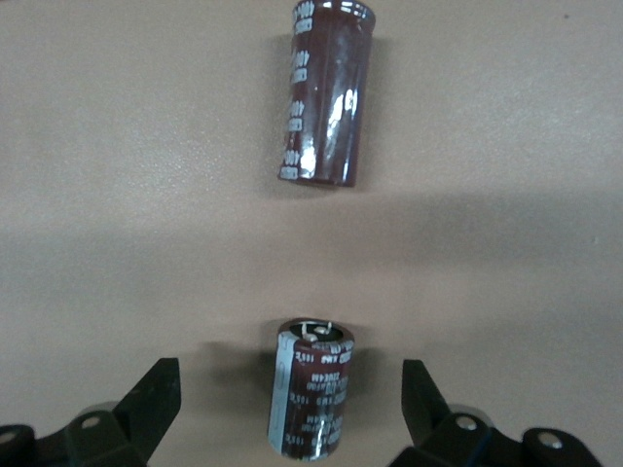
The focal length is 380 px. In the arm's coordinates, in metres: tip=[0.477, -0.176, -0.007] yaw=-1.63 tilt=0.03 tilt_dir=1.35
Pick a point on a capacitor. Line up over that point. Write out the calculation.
Capacitor: pixel (311, 394)
Where the gripper would land: (290, 380)
Gap right in the image ≈ 0.011 m
Gap up in the image ≈ 0.007 m (measured parallel to the ground, though from here the point appears below the landing spot)
Image right, in the arm's axes = (cos(yaw), sin(yaw)) = (cos(-1.63), sin(-1.63)) = (-0.059, -0.998)
Image up, in the arm's axes = (-sin(yaw), cos(yaw)) = (0.998, -0.059)
Move = gap right × image right + gap up × image up = 0.011 × (-0.059, -0.998) + 0.007 × (0.998, -0.059) = (0.006, -0.011) m
Goal = tip + move = (0.477, -0.176) + (0.006, -0.011) = (0.483, -0.187) m
Distance to move = √(0.006² + (-0.011)²) = 0.013 m
Lined up before moving (within 0.02 m)? 0.013 < 0.02, so yes
